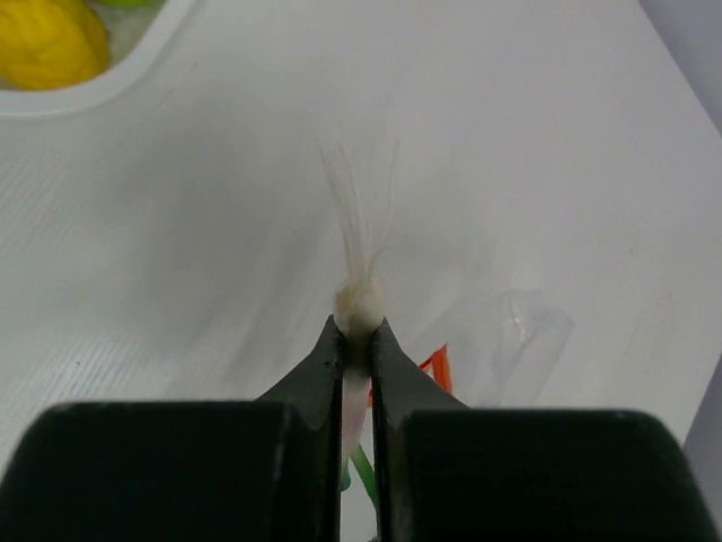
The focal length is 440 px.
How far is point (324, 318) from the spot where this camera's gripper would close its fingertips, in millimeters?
207

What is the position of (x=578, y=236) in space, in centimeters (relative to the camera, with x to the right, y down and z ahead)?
(23.6, -3.6, 48.0)

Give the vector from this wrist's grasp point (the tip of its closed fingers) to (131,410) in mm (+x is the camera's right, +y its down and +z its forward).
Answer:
(-17, -7, -115)

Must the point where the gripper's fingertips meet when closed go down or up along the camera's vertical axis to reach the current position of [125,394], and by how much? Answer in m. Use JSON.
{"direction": "down", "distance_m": 0.069}

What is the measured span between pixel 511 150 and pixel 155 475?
445 millimetres

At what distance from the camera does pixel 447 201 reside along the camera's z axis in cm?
39.7

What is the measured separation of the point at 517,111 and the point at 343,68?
18.5cm

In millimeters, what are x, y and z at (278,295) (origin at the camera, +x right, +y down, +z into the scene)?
(-67, 20, 335)

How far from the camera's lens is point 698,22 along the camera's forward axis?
48.1cm

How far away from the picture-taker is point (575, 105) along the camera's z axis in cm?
46.1

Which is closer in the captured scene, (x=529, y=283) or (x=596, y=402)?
(x=529, y=283)

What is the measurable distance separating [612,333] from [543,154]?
24.3 centimetres

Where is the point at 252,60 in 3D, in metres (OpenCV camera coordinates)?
(-0.081, -0.150, 0.311)

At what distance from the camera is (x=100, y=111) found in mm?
274

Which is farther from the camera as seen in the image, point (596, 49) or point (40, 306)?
point (596, 49)

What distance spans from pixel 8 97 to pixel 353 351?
198mm

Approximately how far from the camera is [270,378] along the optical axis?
1.112 feet

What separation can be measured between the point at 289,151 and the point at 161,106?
9.0 cm

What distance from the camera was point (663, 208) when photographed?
55.1 centimetres

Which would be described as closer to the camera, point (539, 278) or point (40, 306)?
point (40, 306)

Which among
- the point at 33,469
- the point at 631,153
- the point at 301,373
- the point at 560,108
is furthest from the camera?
the point at 631,153

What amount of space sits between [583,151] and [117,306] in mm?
469

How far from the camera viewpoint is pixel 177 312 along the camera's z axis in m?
0.305

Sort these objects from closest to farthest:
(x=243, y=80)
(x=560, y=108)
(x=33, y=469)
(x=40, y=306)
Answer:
(x=33, y=469), (x=40, y=306), (x=243, y=80), (x=560, y=108)

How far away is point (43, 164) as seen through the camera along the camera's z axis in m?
0.264

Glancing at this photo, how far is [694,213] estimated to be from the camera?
1.919ft

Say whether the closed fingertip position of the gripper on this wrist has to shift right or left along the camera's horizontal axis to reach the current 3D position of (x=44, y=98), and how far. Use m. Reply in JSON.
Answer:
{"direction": "left", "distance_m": 0.144}
